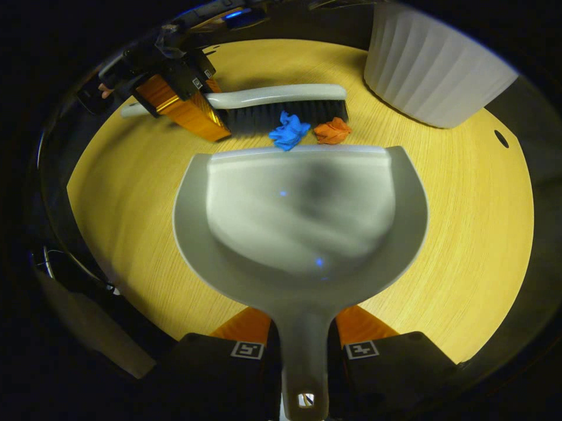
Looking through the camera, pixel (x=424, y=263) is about 158 mm away.
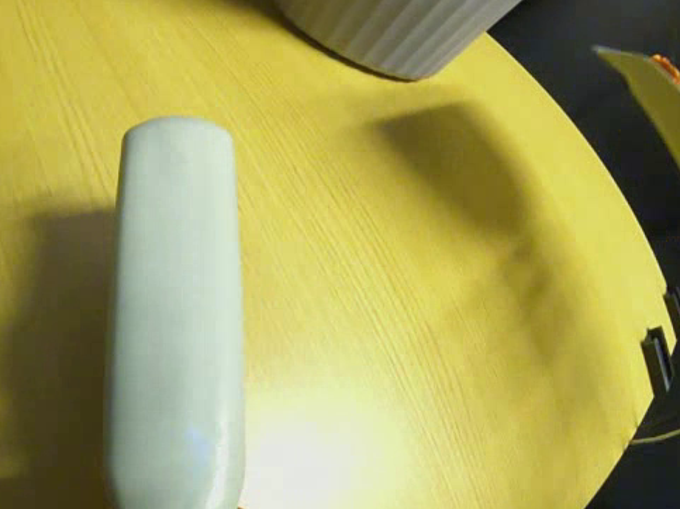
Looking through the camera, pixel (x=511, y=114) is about 450 mm away.
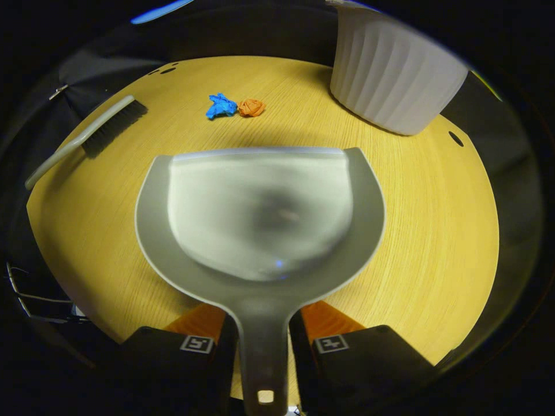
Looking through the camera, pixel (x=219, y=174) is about 187 mm away.
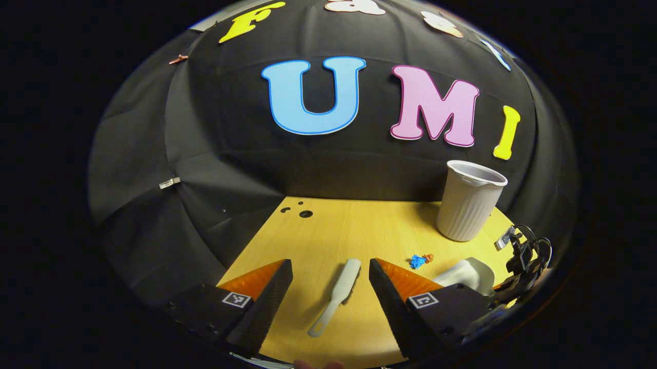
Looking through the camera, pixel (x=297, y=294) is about 290 mm away.
